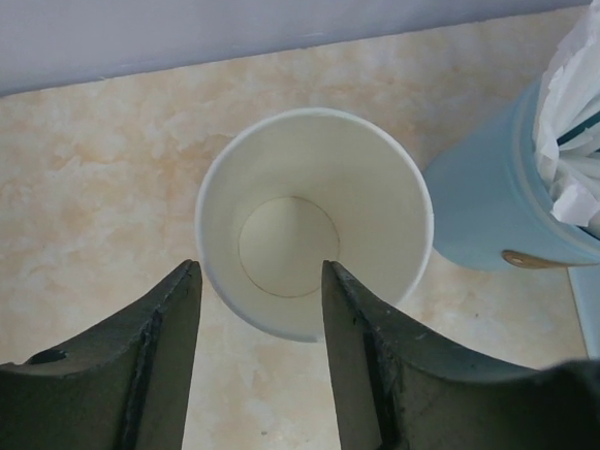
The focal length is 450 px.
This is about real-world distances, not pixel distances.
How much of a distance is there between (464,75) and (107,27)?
0.954ft

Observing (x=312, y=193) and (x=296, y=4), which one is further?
(x=296, y=4)

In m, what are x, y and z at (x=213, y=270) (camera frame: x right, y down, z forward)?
(-0.032, 0.017, 0.160)

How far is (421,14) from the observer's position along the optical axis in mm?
380

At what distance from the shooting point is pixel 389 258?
19.3cm

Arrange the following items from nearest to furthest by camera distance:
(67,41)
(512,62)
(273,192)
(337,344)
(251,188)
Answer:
(337,344) → (251,188) → (273,192) → (67,41) → (512,62)

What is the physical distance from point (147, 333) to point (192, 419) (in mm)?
286

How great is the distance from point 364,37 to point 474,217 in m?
0.198

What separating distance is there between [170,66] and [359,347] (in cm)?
35.3

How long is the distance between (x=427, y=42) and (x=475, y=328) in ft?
0.788

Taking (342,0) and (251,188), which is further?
(342,0)

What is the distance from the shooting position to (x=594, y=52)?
0.562ft

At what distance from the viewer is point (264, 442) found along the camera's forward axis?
1.106ft

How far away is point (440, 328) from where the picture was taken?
0.358 m

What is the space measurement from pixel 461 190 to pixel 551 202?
0.086 meters

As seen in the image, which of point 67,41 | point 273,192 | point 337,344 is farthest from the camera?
point 67,41

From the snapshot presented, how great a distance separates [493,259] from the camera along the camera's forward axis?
0.311 meters

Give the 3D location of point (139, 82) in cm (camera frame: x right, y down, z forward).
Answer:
(-13.7, -12.2, 36.7)

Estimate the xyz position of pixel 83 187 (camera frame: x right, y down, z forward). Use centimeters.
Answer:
(-17.9, -3.1, 35.2)

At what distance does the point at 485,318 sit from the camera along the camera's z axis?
36.2 centimetres

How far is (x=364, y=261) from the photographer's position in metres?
0.220

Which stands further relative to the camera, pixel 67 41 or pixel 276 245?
pixel 67 41

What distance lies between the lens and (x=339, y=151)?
0.196m
